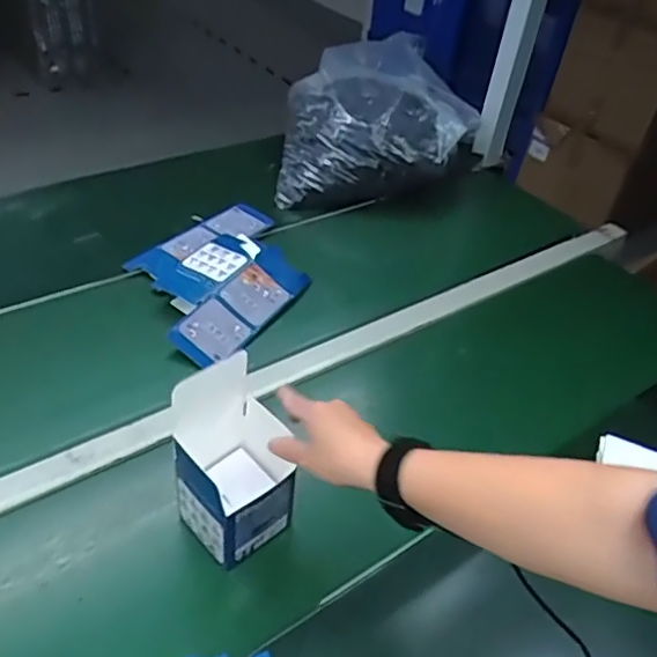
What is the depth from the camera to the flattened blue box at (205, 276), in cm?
90.8
